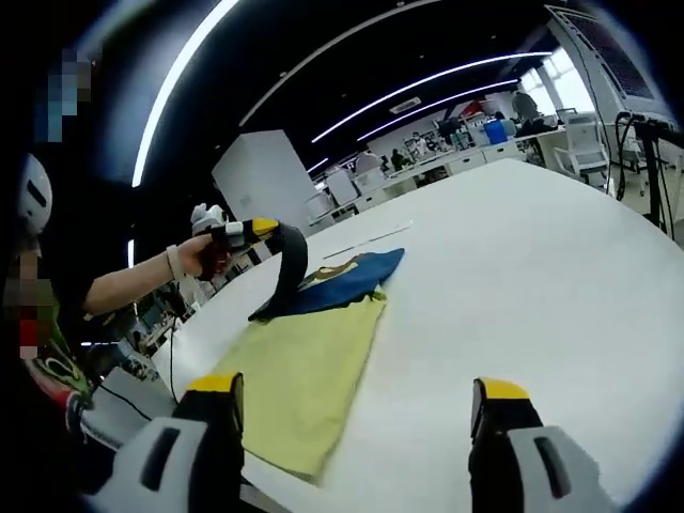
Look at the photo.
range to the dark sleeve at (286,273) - 41cm
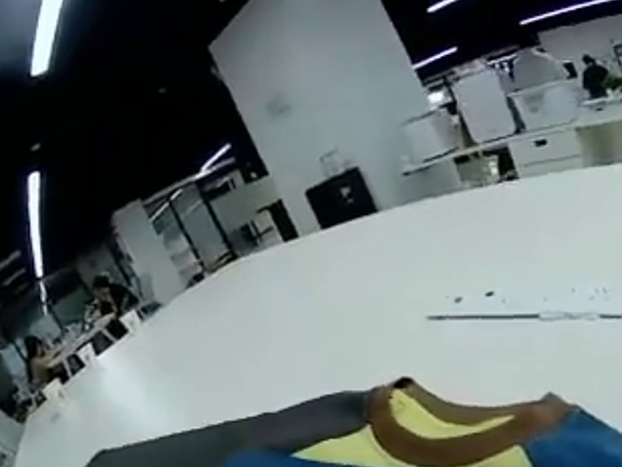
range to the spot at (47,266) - 545cm
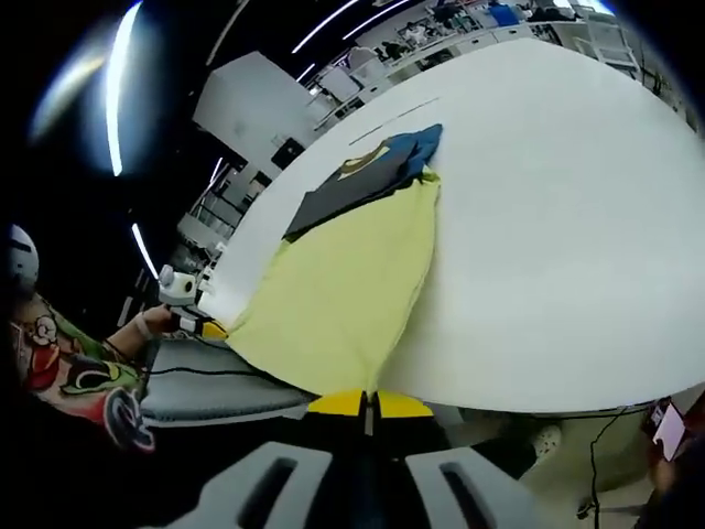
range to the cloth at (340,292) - 22cm
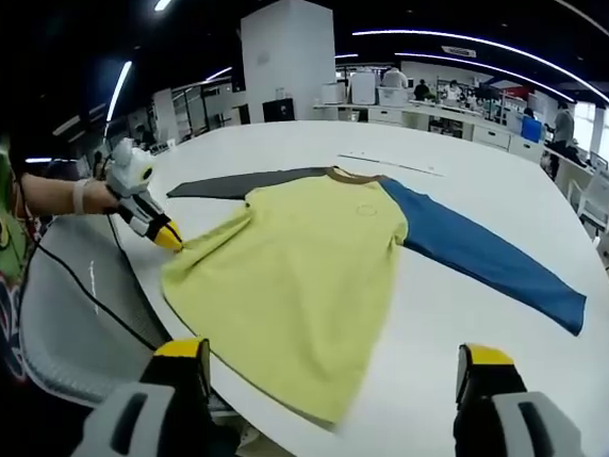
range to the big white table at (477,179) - 42cm
